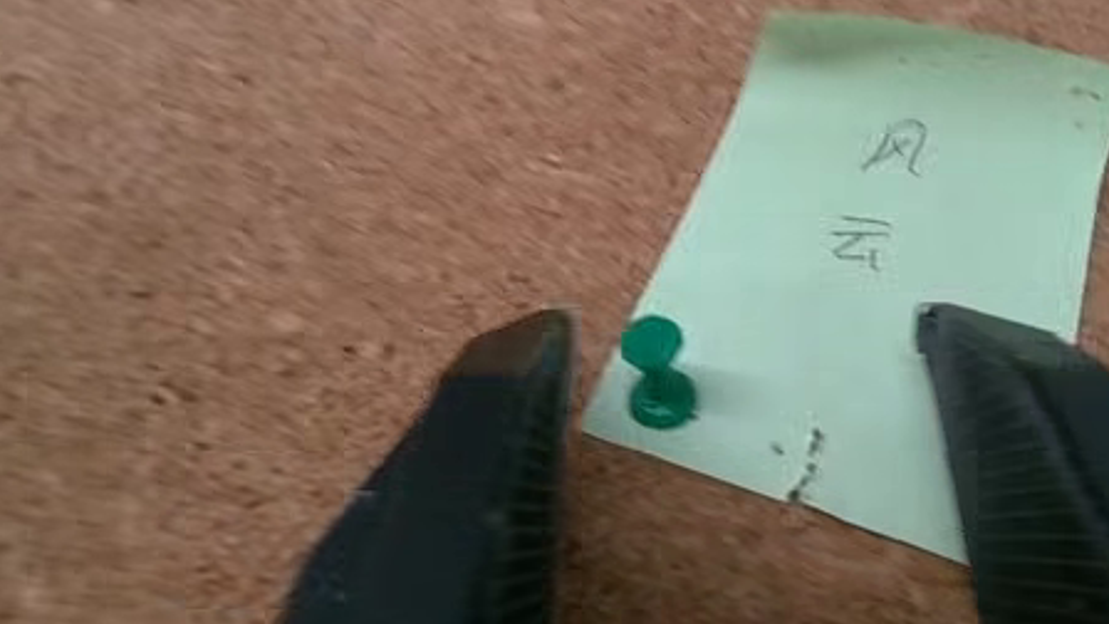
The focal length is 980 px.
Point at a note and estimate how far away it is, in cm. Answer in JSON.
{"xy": [899, 164], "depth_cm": 13.4}
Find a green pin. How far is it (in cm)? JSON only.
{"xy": [652, 340], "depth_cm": 10.1}
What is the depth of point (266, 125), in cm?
13.7
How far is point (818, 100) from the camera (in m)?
0.142
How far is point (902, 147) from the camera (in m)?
0.136
